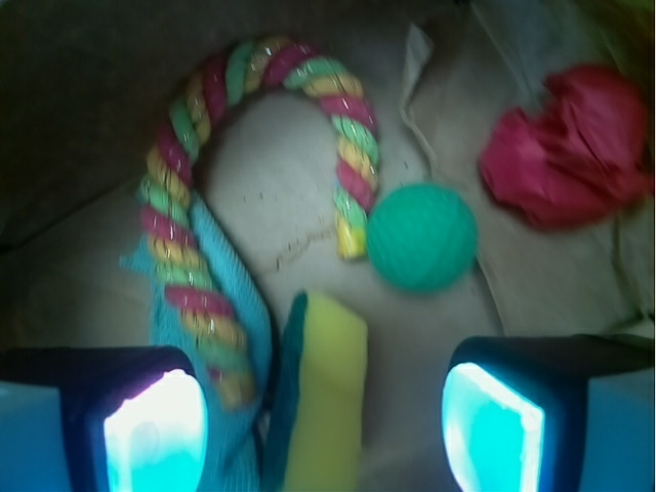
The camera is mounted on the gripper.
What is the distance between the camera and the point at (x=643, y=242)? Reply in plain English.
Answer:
About 12.1 cm.
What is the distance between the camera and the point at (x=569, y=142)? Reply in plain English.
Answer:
About 9.6 cm.
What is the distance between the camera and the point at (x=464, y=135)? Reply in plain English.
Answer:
About 13.9 cm.
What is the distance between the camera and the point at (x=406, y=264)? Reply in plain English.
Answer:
About 11.2 cm.
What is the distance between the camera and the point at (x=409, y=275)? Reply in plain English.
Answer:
About 11.2 cm.
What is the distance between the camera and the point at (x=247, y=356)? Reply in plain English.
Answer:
About 11.5 cm.
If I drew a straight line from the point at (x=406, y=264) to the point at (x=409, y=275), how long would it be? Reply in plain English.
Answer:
Just about 0.4 cm.
